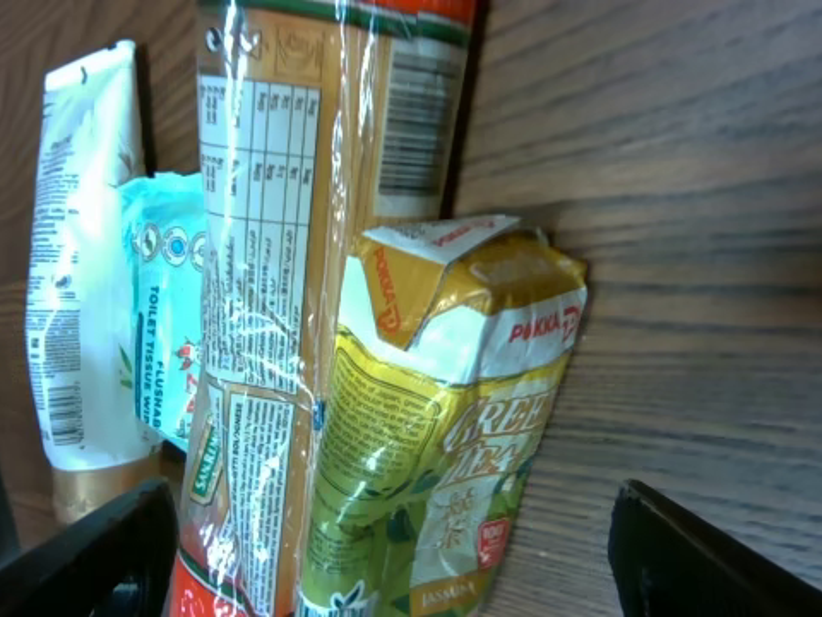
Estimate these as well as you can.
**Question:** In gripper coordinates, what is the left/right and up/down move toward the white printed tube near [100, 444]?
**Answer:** Move 13 cm left and 9 cm down.

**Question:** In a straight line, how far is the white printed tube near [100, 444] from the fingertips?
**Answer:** It measures 20 cm.

